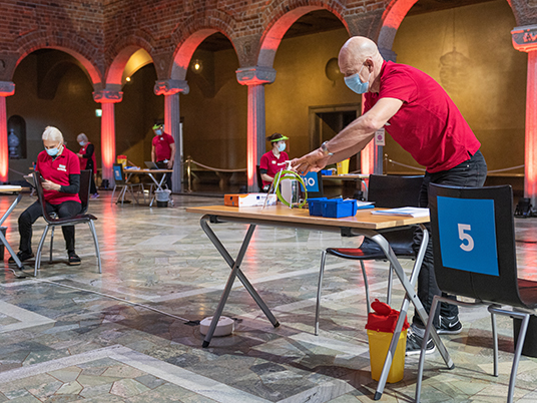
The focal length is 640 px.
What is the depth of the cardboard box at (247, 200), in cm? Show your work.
Edges: (224, 200), (276, 198)
Real span: about 26.1 cm
Apparent span = sqrt((276 - 224)^2 + (200 - 198)^2) = 52 px
Distance = focal length * real span / apparent span = 640 * 26.1 / 52 = 321.2 cm
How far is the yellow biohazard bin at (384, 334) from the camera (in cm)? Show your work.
Edges: (385, 303), (376, 381)
Real span: about 32.1 cm
Apparent span = sqrt((385 - 376)^2 + (381 - 303)^2) = 79 px
Distance = focal length * real span / apparent span = 640 * 32.1 / 79 = 260.1 cm
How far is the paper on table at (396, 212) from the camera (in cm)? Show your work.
Edges: (371, 211), (429, 214)
Real span: about 24.0 cm
Apparent span = sqrt((429 - 371)^2 + (214 - 211)^2) = 58 px
Distance = focal length * real span / apparent span = 640 * 24.0 / 58 = 264.8 cm
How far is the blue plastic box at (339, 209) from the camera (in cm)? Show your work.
Edges: (322, 208), (357, 208)
Real span: about 14.4 cm
Apparent span = 357 - 322 = 35 px
Distance = focal length * real span / apparent span = 640 * 14.4 / 35 = 263.3 cm
